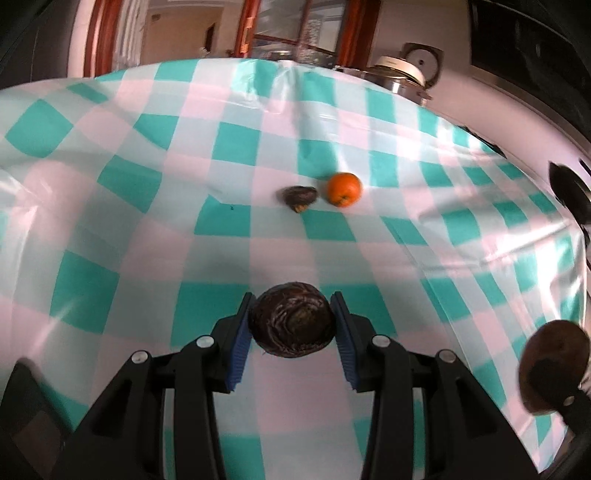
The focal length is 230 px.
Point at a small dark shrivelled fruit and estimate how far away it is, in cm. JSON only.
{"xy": [300, 196], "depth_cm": 24.9}
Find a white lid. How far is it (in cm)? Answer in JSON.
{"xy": [403, 66], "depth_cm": 65.3}
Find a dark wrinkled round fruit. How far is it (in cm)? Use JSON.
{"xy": [291, 323], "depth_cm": 9.6}
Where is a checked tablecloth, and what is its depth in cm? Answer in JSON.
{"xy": [147, 229], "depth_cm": 16.9}
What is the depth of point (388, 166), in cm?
32.2
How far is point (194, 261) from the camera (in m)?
0.18
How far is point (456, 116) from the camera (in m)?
0.79
